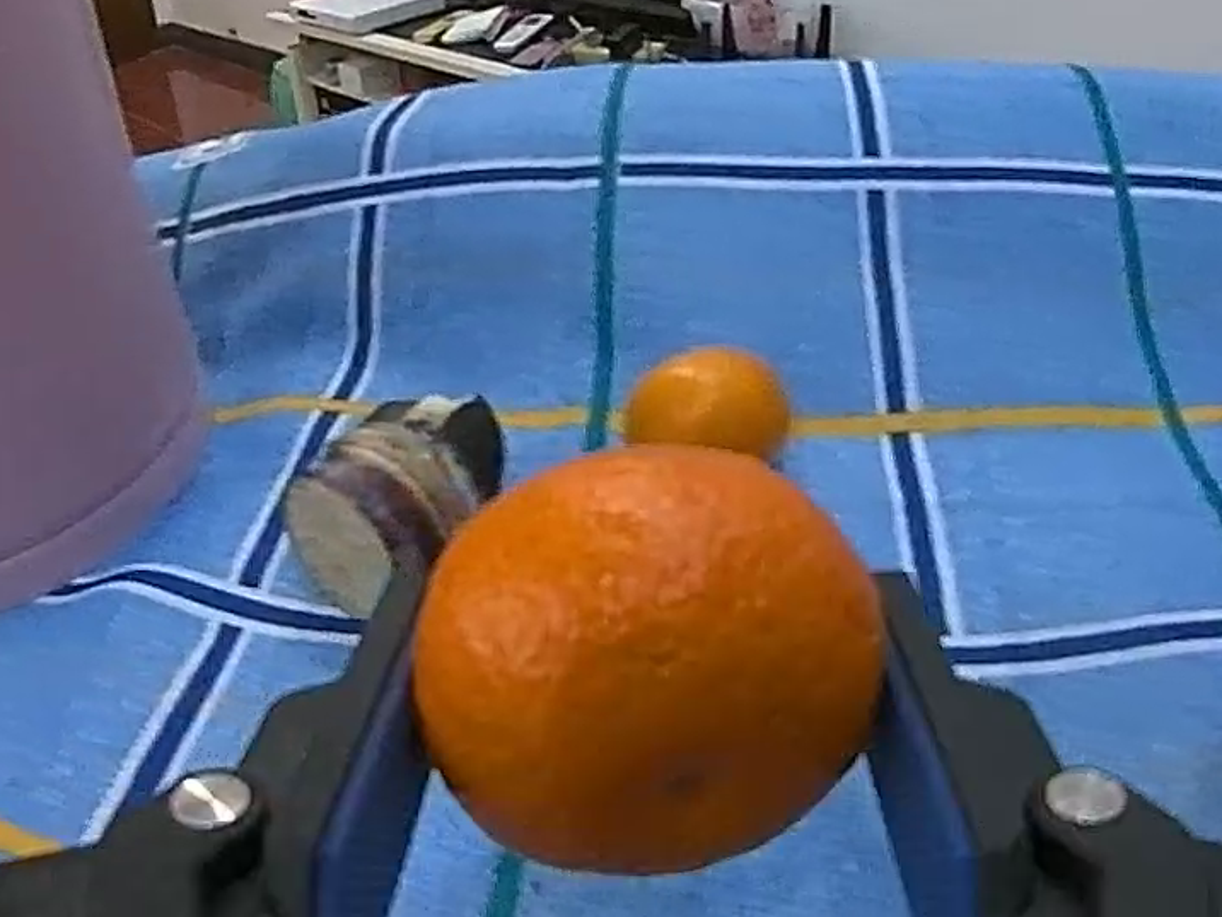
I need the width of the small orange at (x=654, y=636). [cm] roughly 4.5cm
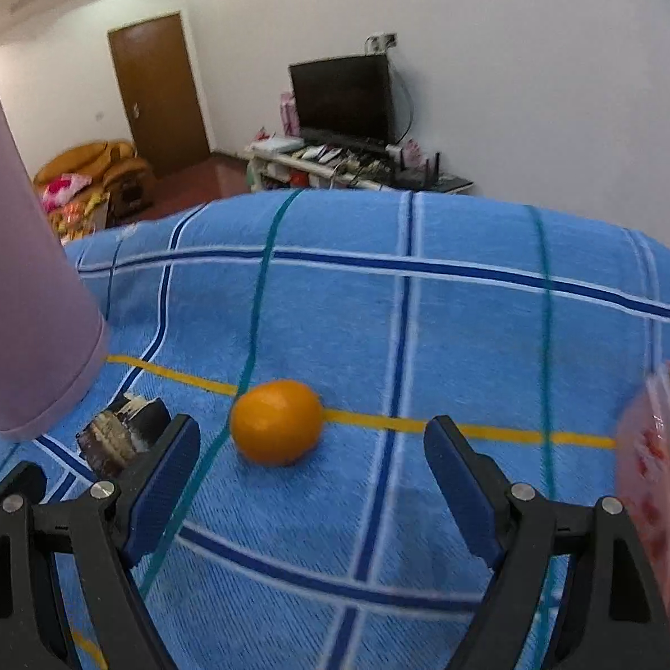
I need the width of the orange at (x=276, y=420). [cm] roughly 4.0cm
